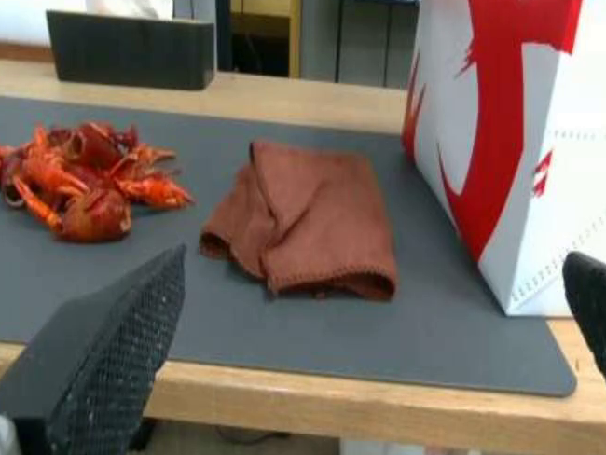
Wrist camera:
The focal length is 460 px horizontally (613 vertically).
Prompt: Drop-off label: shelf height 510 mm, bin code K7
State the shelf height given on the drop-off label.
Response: 510 mm

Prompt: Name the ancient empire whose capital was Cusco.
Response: The Inca Empire

Prompt: What depth does the camera see the red-and-white takeout bag at pixel column 595, row 91 at? [mm] Spell it out.
Response: two hundred forty-two millimetres

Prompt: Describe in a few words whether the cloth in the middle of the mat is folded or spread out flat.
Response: Loosely folded

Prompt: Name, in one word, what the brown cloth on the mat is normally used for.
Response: Wiping

Prompt: Of the point at column 420, row 266 and the point at column 472, row 317, which is a longer way from the camera?
Response: the point at column 420, row 266

Prompt: I'd like the distance from the camera to the rust-brown towel at pixel column 305, row 222. [mm] Spell it out.
Response: three hundred thirty-six millimetres

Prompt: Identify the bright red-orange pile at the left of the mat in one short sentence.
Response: It is a pile of what look like cooked crayfish.

